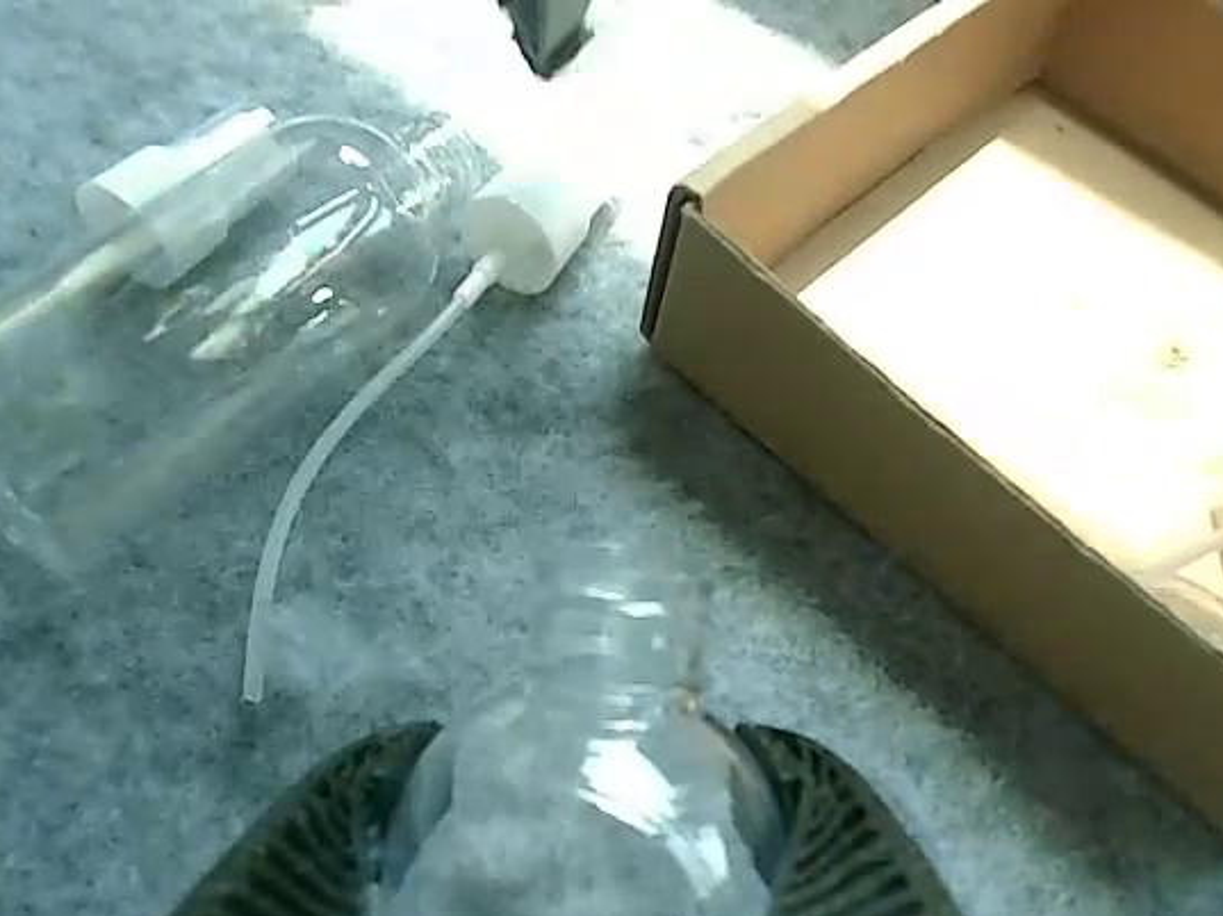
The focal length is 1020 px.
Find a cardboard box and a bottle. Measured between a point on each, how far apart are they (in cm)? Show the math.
Cardboard box: pixel (944, 283), depth ≈ 23.6 cm
Bottle: pixel (260, 249), depth ≈ 21.7 cm
Difference in the image plane ≈ 15.0 cm
Depth difference = 23.6 − 21.7 = 1.9 cm
Total distance = √(difference in the image plane² + depth difference²) = √(15.0² + 1.9²) = 15.1 cm
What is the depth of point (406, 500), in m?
0.193
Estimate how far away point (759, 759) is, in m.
0.115
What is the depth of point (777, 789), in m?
0.110
